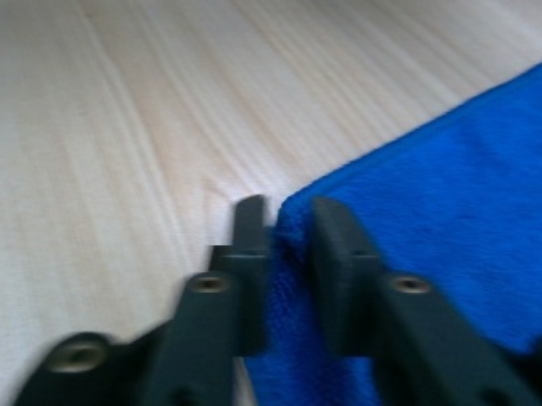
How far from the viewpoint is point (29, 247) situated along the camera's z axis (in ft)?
0.37

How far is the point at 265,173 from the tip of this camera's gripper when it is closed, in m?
0.03

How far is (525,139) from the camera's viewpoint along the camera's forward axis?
0.13 metres

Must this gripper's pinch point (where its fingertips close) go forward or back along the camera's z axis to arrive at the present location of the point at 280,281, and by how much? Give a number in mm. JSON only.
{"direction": "back", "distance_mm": 20}

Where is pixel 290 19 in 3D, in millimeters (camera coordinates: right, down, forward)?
(9, -89, 179)

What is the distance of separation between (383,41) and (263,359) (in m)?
0.15

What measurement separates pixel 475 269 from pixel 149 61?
14.6cm

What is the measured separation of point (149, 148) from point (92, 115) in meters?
0.03

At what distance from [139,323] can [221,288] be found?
0.05 meters

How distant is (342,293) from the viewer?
0.237ft

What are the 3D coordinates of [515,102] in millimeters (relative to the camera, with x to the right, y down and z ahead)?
(95, -39, 147)

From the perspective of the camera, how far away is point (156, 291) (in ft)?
0.35

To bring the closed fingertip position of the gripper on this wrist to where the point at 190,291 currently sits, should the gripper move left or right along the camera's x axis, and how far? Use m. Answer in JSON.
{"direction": "left", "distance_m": 0.018}

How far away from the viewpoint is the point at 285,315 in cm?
8.8

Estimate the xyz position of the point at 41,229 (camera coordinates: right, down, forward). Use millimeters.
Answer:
(-74, 9, 115)

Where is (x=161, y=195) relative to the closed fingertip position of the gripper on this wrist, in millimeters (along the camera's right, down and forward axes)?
(-41, -9, 12)

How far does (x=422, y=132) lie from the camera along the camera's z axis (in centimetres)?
14.0

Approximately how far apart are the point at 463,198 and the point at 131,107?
0.403 ft

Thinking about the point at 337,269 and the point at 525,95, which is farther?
the point at 525,95

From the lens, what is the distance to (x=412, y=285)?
69mm

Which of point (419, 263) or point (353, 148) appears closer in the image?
point (419, 263)

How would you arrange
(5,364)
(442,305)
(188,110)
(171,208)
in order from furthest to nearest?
(188,110) → (171,208) → (5,364) → (442,305)

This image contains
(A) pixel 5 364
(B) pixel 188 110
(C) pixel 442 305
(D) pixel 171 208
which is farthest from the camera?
(B) pixel 188 110

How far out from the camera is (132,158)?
0.432 ft

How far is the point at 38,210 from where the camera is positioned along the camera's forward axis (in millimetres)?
118

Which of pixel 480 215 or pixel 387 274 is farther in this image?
pixel 480 215

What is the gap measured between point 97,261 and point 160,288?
2.2cm
